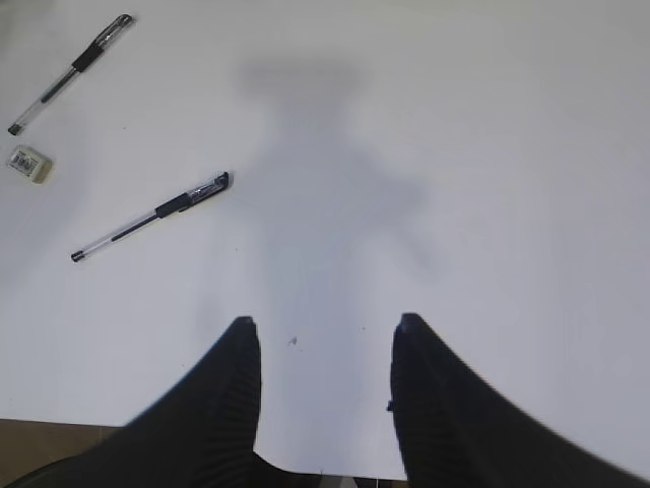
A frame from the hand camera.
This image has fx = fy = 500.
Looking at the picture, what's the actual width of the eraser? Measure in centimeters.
2.4 cm
